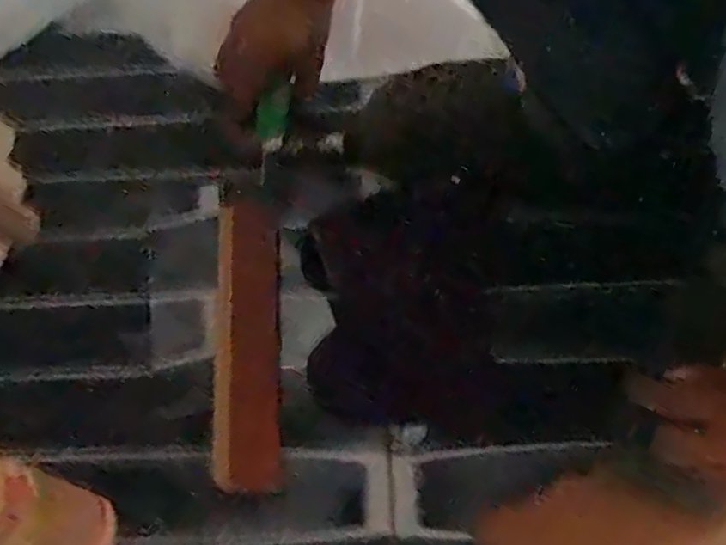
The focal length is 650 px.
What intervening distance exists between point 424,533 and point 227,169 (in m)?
0.352

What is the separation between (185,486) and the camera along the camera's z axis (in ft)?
1.567

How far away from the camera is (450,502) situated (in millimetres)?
489

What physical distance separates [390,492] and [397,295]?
165 millimetres

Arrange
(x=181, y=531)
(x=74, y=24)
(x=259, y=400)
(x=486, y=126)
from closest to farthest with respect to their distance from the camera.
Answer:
(x=181, y=531)
(x=259, y=400)
(x=486, y=126)
(x=74, y=24)

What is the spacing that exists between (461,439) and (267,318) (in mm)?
187

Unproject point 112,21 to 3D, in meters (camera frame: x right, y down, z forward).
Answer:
(-0.281, -0.280, 0.725)

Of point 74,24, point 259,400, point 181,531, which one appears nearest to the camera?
point 181,531

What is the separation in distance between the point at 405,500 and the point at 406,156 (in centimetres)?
29.9

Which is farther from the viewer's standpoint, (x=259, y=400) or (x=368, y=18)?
(x=368, y=18)

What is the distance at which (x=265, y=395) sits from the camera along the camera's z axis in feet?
1.705

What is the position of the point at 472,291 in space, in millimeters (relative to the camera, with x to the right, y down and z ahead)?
(92, 16, 545)

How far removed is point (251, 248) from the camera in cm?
57.3

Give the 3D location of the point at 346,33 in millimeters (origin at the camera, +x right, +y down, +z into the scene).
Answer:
(-15, -216, 587)

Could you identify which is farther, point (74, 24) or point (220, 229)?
point (74, 24)

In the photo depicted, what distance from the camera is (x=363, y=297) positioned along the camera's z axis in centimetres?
56.1

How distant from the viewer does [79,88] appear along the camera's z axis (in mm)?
670

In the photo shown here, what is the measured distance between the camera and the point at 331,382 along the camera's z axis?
1.746 feet

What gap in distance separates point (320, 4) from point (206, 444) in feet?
1.285

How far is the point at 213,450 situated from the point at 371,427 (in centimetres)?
12.3

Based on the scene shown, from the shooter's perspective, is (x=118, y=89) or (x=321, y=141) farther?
(x=118, y=89)

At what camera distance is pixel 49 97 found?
644 mm

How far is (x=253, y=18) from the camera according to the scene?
23.00 inches
